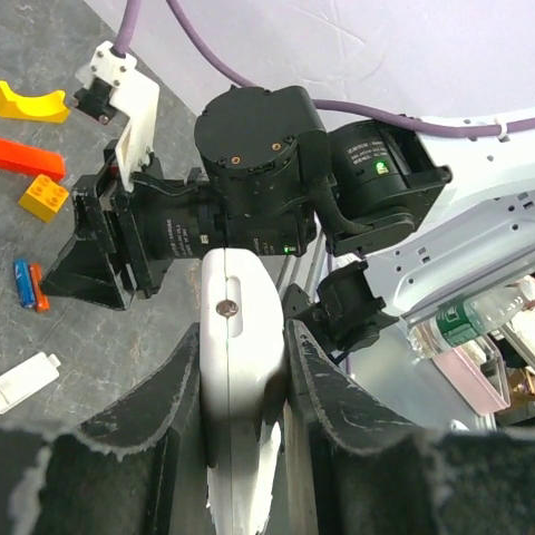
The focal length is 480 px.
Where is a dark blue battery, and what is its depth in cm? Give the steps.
Pixel: (21, 268)
Edges: (19, 260), (29, 307)
Size in the image = √((29 - 19)² + (307 - 260)²) = 48 px
True size ≈ 4.2 cm
Distance from the camera = focal length × true size / size in the image = 480 × 4.2 / 48 = 42.0 cm
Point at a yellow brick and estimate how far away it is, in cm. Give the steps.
Pixel: (44, 197)
Edges: (33, 213), (55, 182)
Size in the image = √((55 - 33)² + (213 - 182)²) = 38 px
True size ≈ 3.6 cm
Distance from the camera = focal length × true size / size in the image = 480 × 3.6 / 38 = 45.5 cm
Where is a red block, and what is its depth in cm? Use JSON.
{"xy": [15, 156], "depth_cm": 44.8}
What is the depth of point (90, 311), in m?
0.44
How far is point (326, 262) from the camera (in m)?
0.81
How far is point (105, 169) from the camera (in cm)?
30.6
